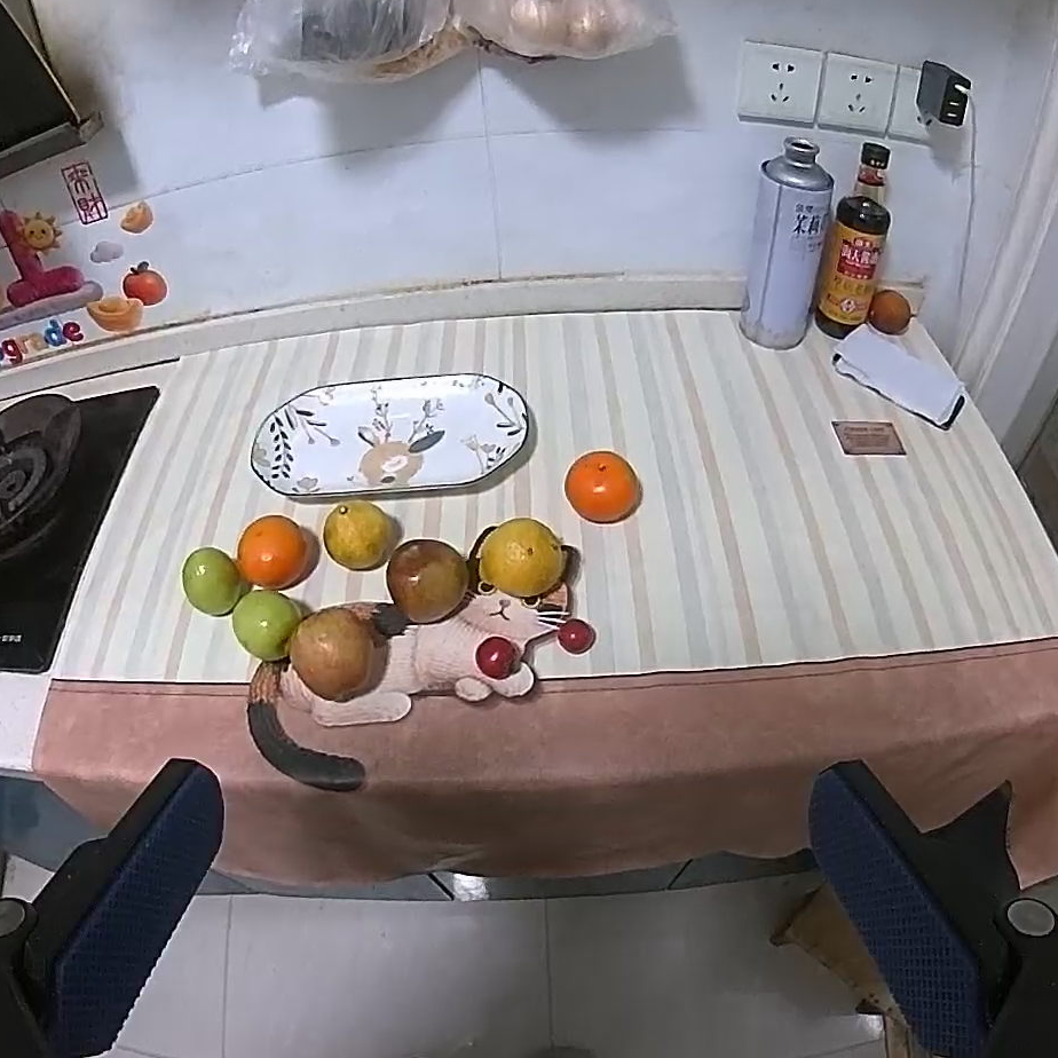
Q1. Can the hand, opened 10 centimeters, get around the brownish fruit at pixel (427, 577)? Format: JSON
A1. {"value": true}

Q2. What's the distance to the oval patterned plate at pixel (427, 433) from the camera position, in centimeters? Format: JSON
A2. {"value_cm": 69.4}

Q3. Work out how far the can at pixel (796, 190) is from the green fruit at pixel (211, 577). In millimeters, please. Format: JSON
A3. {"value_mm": 664}

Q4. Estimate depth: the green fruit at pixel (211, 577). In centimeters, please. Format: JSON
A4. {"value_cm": 56.2}

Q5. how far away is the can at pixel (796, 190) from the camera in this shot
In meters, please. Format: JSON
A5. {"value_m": 0.598}

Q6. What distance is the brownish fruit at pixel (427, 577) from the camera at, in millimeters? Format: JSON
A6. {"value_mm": 540}

